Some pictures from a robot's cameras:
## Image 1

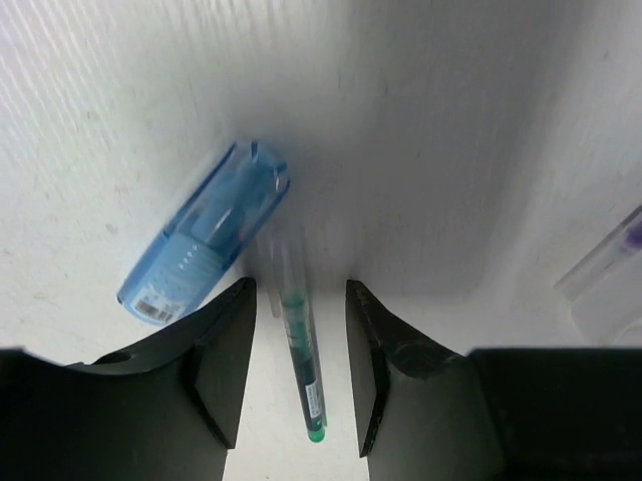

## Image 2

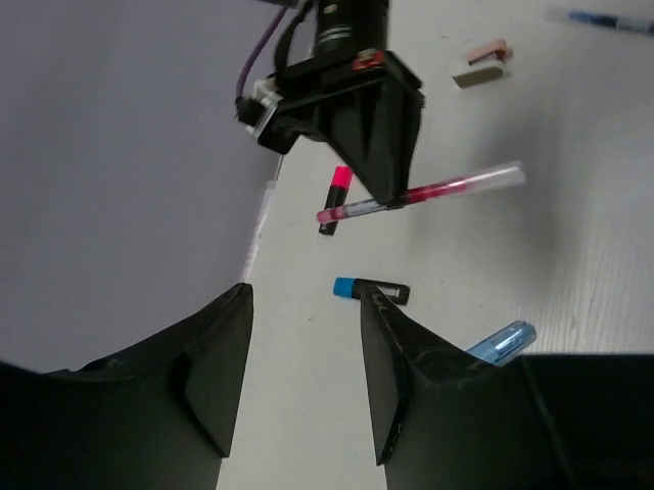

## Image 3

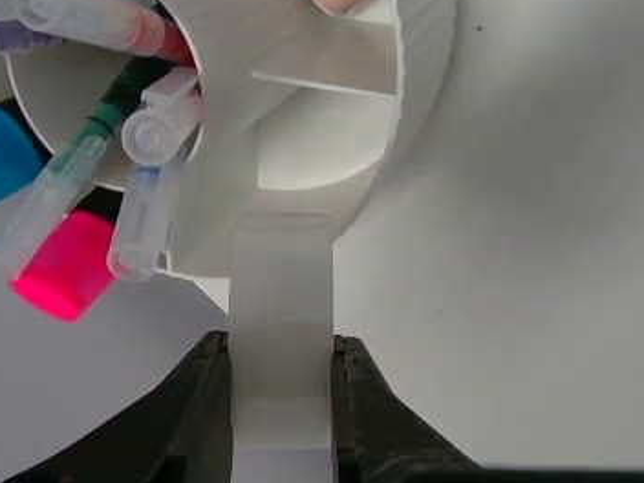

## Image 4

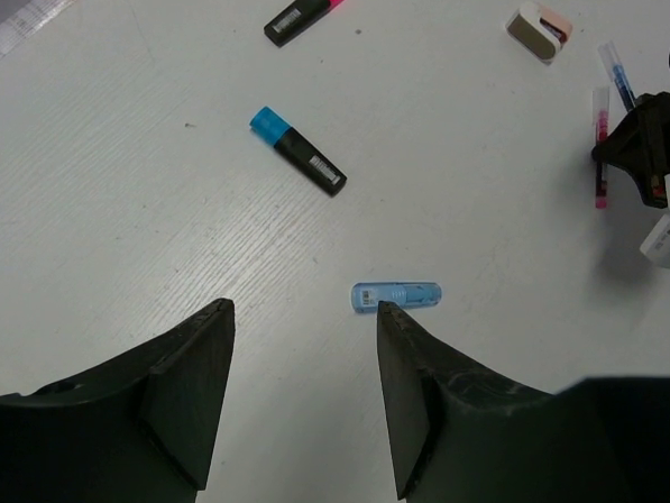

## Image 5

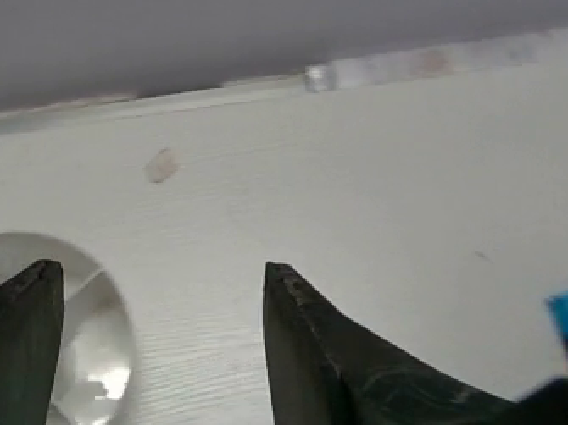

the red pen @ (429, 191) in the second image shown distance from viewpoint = 9.6 inches
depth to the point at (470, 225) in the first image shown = 5.1 inches
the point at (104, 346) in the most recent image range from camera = 17.9 inches
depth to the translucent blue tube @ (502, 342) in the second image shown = 14.8 inches
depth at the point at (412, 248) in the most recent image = 21.7 inches
